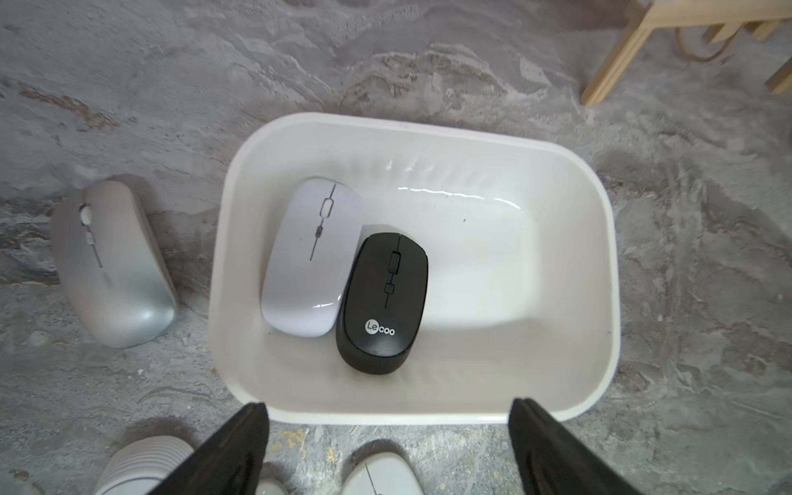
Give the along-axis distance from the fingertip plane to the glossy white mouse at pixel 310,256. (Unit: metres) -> 0.11
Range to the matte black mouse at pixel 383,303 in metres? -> 0.19
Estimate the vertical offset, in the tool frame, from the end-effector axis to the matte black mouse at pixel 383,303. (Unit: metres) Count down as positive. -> 0.03
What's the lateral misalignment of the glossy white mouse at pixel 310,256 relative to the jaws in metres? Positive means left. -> 0.05
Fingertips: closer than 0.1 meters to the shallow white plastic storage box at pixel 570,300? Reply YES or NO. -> NO
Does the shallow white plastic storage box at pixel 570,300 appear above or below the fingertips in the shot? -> above
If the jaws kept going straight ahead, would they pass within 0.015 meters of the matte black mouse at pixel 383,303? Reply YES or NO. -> NO
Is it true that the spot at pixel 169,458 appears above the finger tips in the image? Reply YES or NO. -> NO
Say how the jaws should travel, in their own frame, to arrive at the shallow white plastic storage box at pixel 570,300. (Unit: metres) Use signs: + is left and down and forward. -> -0.13, 0.03, 0.11
